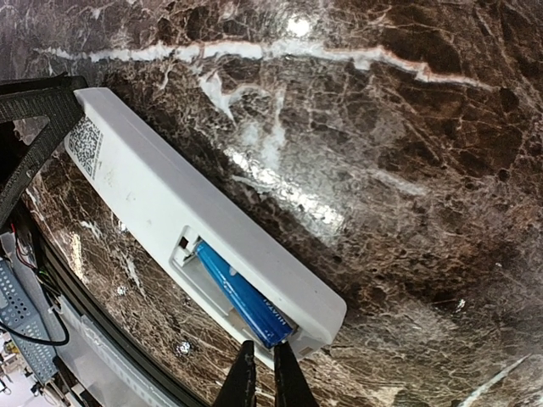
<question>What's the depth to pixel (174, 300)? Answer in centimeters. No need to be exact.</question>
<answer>Approximately 15 centimeters</answer>
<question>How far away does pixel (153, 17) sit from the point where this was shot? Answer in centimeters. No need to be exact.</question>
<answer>Approximately 10 centimeters</answer>
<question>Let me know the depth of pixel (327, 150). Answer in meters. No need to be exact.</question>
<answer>Approximately 0.08 meters</answer>
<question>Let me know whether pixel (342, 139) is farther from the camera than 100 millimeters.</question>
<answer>No</answer>
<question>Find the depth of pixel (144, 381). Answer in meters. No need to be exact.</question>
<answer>Approximately 0.23 meters</answer>
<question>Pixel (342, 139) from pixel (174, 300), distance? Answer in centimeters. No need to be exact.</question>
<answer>Approximately 12 centimeters</answer>
